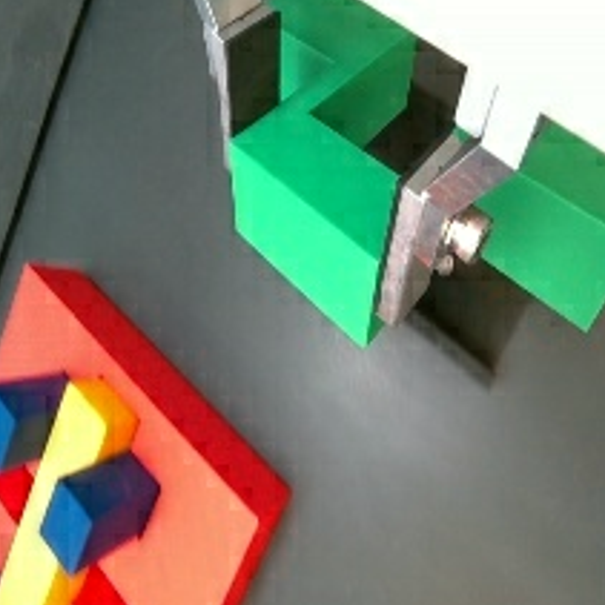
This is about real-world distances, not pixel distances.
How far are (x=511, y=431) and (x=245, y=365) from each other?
177mm

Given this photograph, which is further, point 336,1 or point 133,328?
point 133,328

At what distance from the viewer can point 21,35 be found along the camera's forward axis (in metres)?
0.37

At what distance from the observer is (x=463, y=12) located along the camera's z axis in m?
0.07

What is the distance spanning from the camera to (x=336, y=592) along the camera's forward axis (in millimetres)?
299

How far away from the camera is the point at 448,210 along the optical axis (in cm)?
10.9

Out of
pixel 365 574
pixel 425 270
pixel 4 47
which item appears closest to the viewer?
pixel 425 270

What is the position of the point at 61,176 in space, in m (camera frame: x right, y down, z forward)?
(-0.215, -0.085, 0.394)

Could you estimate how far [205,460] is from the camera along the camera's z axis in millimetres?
276

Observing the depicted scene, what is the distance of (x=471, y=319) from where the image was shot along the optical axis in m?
0.27

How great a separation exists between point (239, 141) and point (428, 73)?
17.7 centimetres

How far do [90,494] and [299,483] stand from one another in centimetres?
13.4

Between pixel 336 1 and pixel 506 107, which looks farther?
pixel 336 1

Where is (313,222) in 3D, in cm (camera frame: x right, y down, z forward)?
(0.4, -1.9, 14.4)

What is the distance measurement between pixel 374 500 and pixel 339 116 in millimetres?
190

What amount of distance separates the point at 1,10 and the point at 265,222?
34.2cm

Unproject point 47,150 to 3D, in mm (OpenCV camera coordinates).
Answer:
(-233, -104, 401)

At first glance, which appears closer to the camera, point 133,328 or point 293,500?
point 293,500

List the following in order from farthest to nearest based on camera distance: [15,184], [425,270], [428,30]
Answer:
1. [15,184]
2. [425,270]
3. [428,30]

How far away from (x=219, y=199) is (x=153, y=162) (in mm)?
67

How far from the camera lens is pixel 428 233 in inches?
4.49

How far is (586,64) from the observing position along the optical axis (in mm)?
61

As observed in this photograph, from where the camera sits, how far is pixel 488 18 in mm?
67
